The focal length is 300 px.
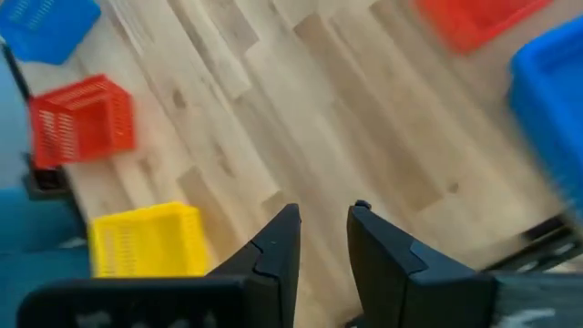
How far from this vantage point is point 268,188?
1.325 ft

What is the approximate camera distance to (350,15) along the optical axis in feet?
1.258

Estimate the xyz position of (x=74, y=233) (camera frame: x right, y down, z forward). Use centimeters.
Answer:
(-38.6, 11.8, 50.8)

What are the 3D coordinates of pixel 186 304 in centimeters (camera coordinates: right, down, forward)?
(-1.3, 1.7, 3.5)

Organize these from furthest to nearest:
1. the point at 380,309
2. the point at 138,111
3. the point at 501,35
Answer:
the point at 138,111, the point at 501,35, the point at 380,309

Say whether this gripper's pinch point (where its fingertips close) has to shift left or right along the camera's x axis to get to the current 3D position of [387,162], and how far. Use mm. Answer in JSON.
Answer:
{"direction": "right", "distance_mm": 102}

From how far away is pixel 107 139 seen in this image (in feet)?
1.572

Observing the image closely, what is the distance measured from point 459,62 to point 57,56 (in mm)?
624

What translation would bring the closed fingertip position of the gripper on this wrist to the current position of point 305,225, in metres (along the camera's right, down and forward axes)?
(0.001, 0.060, 0.279)

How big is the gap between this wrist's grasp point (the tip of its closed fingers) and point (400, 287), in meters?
0.047

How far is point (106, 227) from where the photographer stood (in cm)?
42.7

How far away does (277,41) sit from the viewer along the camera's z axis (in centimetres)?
40.9

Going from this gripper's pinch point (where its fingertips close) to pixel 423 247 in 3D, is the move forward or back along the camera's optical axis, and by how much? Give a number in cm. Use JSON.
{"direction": "back", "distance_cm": 3.7}

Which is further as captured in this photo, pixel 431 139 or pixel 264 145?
pixel 264 145

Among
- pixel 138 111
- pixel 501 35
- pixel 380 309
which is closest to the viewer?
pixel 380 309

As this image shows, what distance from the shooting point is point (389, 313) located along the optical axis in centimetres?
7.0

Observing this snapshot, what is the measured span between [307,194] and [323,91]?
0.137 m

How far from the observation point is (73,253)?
0.507m

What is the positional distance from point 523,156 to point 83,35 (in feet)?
2.224

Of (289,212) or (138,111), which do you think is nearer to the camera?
(289,212)

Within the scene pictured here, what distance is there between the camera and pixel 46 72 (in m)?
0.528

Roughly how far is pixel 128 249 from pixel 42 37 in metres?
0.420

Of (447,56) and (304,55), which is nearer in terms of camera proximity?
(447,56)

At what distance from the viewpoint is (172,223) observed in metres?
0.442

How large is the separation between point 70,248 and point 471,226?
62.4 cm

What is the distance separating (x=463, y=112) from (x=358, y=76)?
0.432 ft

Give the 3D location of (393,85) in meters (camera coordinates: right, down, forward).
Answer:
(0.121, -0.100, 0.366)
